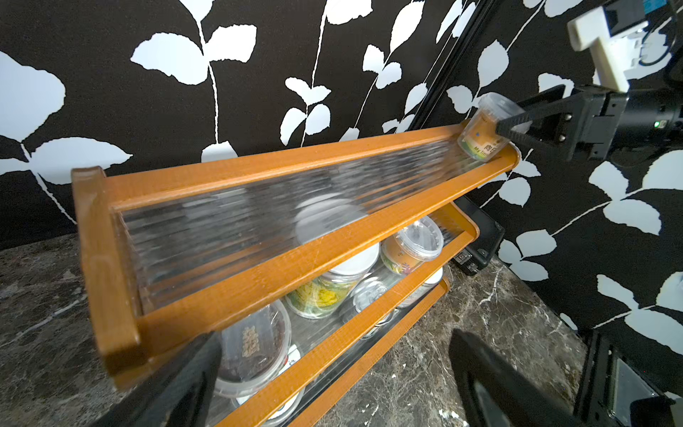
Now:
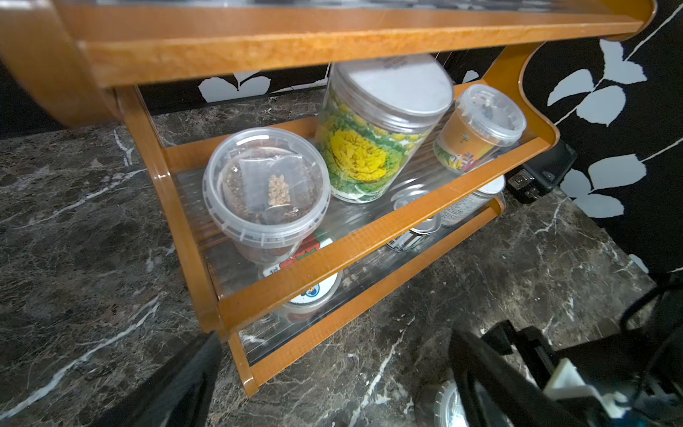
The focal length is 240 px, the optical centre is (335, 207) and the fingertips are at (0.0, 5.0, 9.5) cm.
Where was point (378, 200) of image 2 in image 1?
[339, 307]
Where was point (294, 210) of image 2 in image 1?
[263, 360]
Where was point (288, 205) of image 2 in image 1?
[258, 356]
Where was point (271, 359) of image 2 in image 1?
out of view
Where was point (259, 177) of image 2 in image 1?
[235, 332]
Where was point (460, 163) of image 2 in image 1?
[400, 269]
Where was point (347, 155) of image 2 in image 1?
[306, 292]
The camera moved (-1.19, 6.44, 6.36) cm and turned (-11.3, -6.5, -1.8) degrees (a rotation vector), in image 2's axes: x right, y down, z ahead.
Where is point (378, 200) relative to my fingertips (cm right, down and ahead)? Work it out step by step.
Match in image 1: (339, 307)
Lens distortion: small, but non-square pixels can throw off triangulation
Depth by eye ≈ 22.9 cm
Right of the camera = (x - centre x) · depth / focal length = (378 - 335) · 22.9 / 240 = 4.1 cm
Down from the camera = (y - centre y) · depth / focal length = (200 - 207) · 22.9 / 240 = -0.7 cm
Offset = (right, down, depth) - fingertips = (4.1, -0.7, 22.9) - (0.0, 5.0, 9.5) = (4.1, -5.7, 13.4) cm
If I closed now, would that point be between the fingertips? no
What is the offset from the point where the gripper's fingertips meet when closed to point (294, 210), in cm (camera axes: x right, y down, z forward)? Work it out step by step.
Match in image 1: (263, 360)
Lens distortion: small, but non-square pixels can throw off triangulation
Depth by eye ≈ 13.2 cm
Right of the camera = (x - centre x) · depth / focal length = (294 - 335) · 13.2 / 240 = -2.3 cm
Down from the camera = (y - centre y) · depth / focal length = (210 - 207) · 13.2 / 240 = 0.2 cm
Offset = (right, down, depth) - fingertips = (-2.3, 0.2, 13.2) - (0.0, 5.0, 9.5) = (-2.3, -4.8, 3.7) cm
If I closed now, would that point be between the fingertips? no
